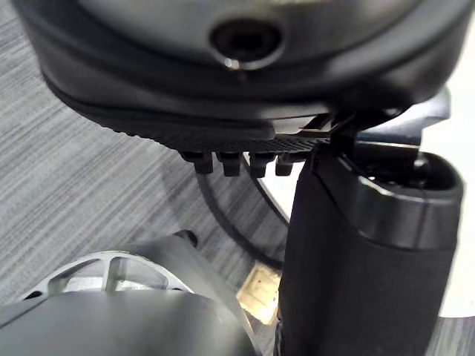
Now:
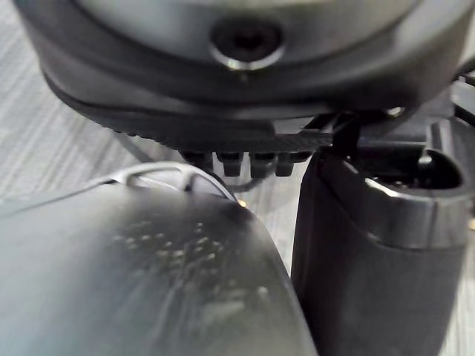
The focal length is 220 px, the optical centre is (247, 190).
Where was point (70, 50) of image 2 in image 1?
on the gripper
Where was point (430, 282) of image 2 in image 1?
moved
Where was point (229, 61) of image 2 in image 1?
moved
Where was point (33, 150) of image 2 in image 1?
[117, 155]
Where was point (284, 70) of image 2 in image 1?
on the gripper
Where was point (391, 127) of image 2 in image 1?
moved
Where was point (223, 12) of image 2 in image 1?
moved
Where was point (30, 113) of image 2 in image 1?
hidden
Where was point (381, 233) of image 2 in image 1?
on the gripper
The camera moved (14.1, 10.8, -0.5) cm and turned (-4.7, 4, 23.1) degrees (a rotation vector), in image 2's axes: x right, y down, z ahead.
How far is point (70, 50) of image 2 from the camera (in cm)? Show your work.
Same point in image 1: it moves with the camera, so can't triangulate
Estimated depth ≈ 4.5 cm
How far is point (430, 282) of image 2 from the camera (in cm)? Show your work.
Same point in image 1: it moved, so can't triangulate
Estimated depth ≈ 4.8 cm
